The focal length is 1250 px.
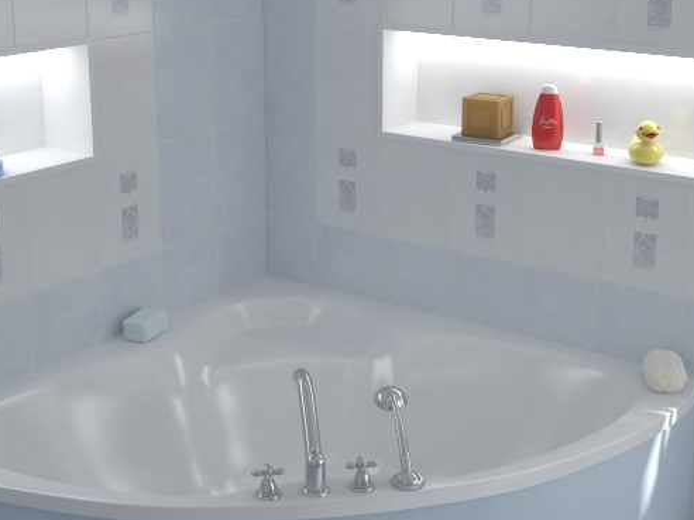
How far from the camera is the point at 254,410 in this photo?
12.4 feet

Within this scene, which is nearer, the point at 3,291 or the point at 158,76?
the point at 3,291

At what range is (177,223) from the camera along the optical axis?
3.88 m

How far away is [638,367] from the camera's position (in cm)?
352

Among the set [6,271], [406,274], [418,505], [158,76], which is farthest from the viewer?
[406,274]

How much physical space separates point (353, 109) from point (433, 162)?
1.07 feet

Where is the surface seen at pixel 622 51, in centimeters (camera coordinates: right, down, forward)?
(74, -56, 333)

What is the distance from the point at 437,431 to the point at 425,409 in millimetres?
76

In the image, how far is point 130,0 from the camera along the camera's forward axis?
3.54 meters

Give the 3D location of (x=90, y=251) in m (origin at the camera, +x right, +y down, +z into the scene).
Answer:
(-0.73, -0.03, 3.60)

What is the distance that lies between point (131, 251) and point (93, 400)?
1.55ft

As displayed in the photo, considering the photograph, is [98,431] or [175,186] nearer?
[98,431]

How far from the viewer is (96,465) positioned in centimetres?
351

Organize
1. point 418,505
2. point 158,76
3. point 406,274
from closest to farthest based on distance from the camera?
1. point 418,505
2. point 158,76
3. point 406,274

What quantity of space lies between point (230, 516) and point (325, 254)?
1470mm

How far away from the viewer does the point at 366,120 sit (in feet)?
12.8

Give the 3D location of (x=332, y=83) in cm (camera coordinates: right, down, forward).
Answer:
(-5, -56, 394)

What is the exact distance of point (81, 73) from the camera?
3.48 m

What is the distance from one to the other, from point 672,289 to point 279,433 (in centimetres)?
123

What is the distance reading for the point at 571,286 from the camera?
3611mm

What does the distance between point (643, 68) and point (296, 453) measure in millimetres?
1523

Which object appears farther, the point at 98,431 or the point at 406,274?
the point at 406,274

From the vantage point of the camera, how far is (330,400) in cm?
380
